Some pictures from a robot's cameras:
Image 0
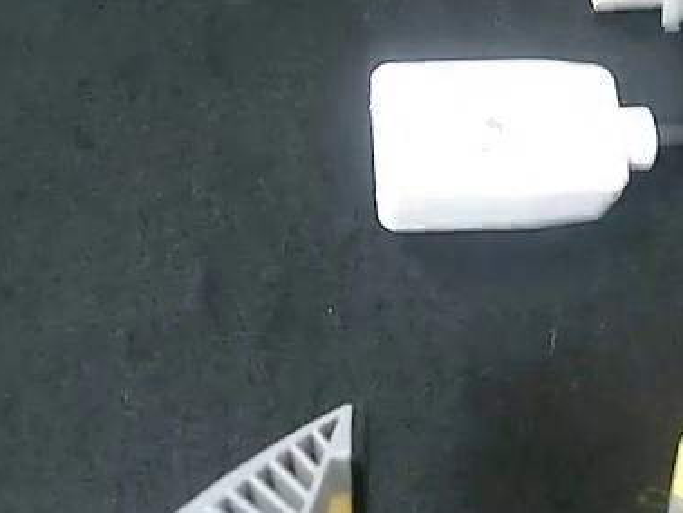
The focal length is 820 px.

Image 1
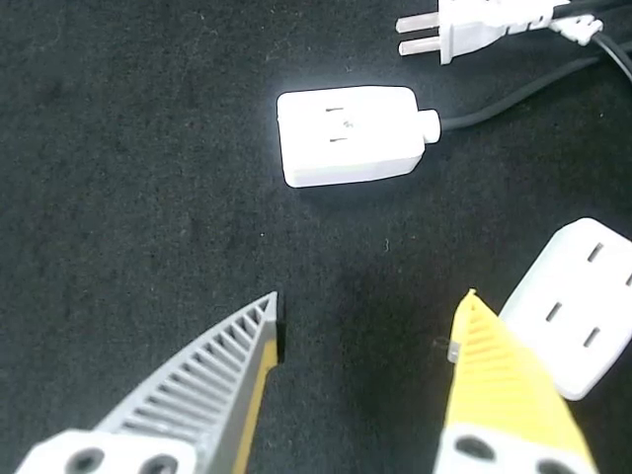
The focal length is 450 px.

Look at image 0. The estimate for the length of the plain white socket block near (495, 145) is 5.7 cm.
